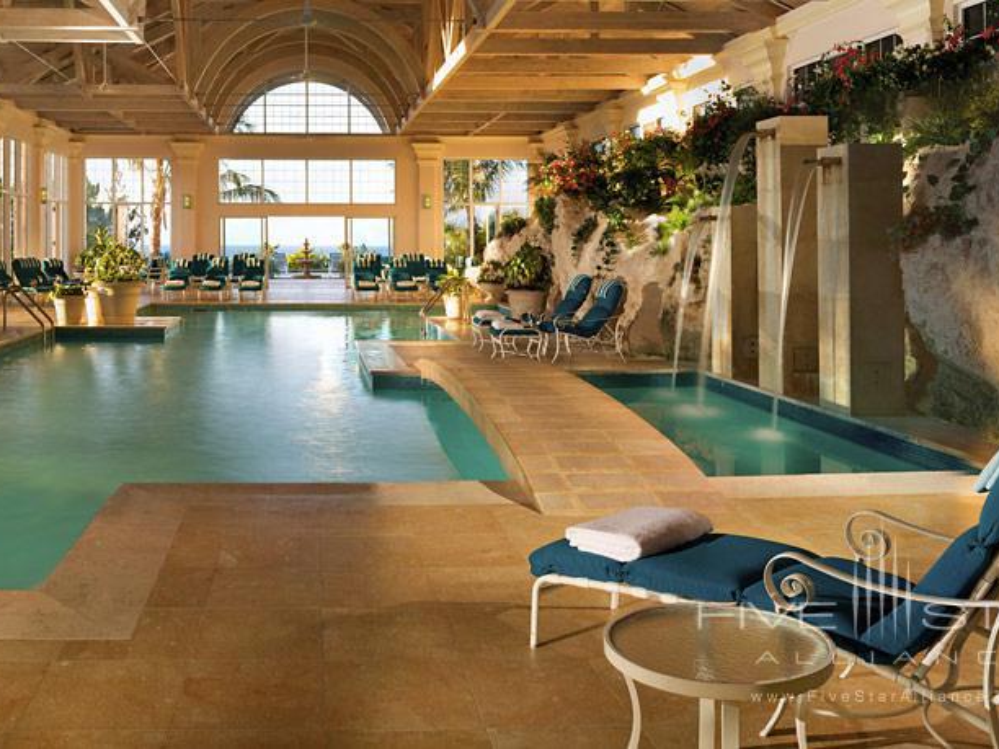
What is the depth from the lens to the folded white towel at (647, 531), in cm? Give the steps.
Edges: (578, 550), (700, 513)
Physical size parallel to the image plane ~ 34.9 cm
Size in pixels = sqrt((700 - 578)**2 + (550 - 513)**2) = 127 px
Focal length ~ 1140 px
Distance = focal length * physical size / size in pixels = 1140 * 34.9 / 127 = 313.3 cm
